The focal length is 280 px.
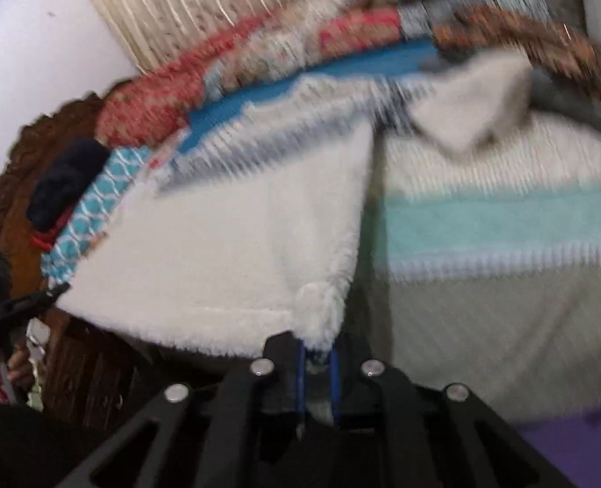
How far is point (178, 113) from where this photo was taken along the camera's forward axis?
3.050ft

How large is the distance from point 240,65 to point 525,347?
1.002 meters

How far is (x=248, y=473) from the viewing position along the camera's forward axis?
0.144ft

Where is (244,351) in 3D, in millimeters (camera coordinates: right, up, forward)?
(-30, -56, 135)

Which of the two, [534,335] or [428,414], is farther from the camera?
[534,335]

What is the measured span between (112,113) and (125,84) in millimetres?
320

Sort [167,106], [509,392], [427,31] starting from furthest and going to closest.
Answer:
[167,106] → [427,31] → [509,392]

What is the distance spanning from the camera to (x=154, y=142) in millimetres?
1032

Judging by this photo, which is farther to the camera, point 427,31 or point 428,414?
point 427,31

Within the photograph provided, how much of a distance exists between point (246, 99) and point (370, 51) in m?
0.415

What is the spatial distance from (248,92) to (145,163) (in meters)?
0.579

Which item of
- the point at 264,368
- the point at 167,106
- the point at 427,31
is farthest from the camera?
the point at 167,106

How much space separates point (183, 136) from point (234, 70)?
0.319 meters

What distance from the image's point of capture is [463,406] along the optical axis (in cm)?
5.7

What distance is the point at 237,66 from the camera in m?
0.781

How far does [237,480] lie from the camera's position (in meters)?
0.040

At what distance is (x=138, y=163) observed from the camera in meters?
1.058

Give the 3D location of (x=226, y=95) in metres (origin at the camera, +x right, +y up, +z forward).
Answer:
(-0.271, 0.535, 0.865)

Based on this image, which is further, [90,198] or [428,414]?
[90,198]

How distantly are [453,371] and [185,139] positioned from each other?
1031mm

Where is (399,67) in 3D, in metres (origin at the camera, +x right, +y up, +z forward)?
(0.223, 0.412, 0.513)

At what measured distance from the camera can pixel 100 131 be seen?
1.056 metres

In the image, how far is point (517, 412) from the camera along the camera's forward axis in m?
0.129
